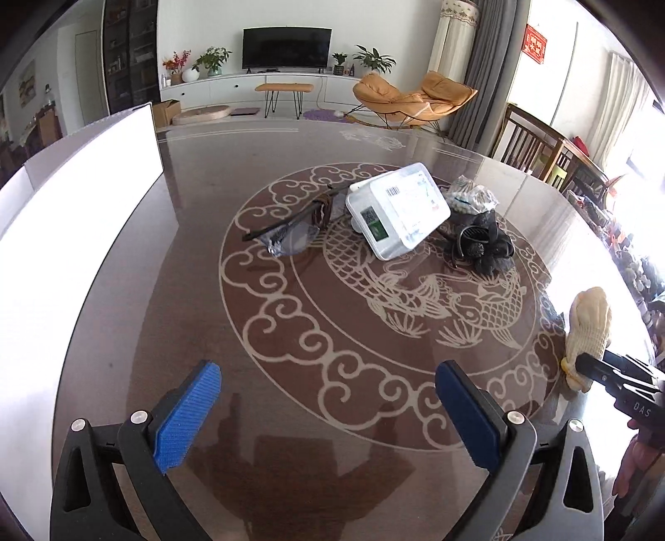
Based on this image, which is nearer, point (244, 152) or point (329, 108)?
point (244, 152)

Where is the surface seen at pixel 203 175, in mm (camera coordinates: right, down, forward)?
(-147, -136, 260)

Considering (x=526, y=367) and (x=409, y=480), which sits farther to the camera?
(x=526, y=367)

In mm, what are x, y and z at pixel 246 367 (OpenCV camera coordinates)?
(-46, 45, 139)

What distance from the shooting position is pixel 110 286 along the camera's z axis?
6.13 inches

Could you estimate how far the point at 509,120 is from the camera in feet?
4.88

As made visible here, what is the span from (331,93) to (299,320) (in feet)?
8.90

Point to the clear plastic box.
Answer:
[397,208]

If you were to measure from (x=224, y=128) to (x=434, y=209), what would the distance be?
15.38 inches

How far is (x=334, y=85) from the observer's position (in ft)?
6.41

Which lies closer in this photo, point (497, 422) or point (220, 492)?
point (497, 422)

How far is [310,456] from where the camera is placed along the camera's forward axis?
113 mm

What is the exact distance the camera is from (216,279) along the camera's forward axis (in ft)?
0.57

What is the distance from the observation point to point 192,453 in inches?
4.07

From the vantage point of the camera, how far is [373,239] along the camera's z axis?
0.621 feet

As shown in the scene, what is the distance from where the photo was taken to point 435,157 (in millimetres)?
380

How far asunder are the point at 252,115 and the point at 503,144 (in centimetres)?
235.3

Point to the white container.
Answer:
(83, 199)

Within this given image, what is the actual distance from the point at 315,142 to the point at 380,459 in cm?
39.2
